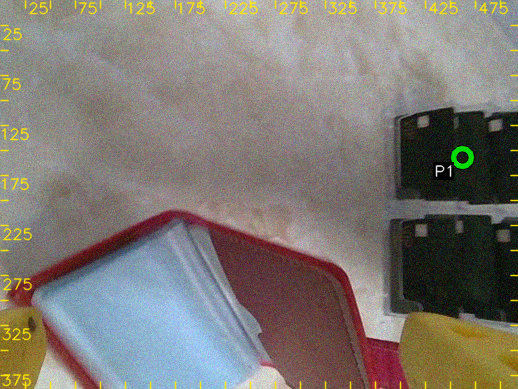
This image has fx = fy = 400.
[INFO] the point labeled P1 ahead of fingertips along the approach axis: 26.3 cm
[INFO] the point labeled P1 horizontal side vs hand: right
